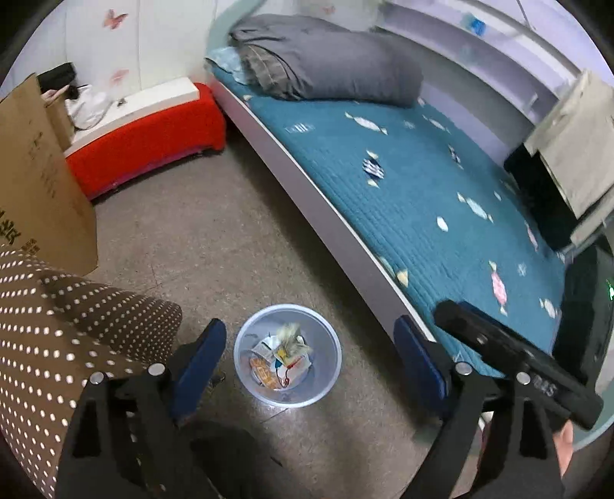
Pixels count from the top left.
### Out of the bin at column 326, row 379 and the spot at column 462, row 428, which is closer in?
The spot at column 462, row 428

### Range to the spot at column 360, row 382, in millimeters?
About 728 millimeters

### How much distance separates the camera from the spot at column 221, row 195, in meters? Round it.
About 1.00 meters

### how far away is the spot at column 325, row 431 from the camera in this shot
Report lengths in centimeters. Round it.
About 62 centimeters

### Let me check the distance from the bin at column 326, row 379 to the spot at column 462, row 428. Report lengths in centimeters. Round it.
About 54 centimeters

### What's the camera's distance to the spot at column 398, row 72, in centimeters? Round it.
About 78 centimeters

